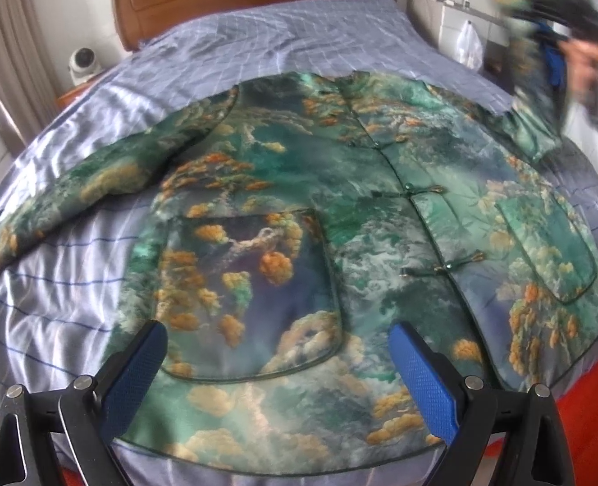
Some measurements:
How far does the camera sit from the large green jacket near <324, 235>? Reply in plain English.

The camera is separated from the large green jacket near <324, 235> by 22.6 cm.

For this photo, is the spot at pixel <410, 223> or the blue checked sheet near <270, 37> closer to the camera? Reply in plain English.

Of the spot at pixel <410, 223> and the blue checked sheet near <270, 37>, the camera is closer to the spot at pixel <410, 223>.

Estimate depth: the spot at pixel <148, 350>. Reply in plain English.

The camera is separated from the spot at pixel <148, 350> by 8.9 cm.

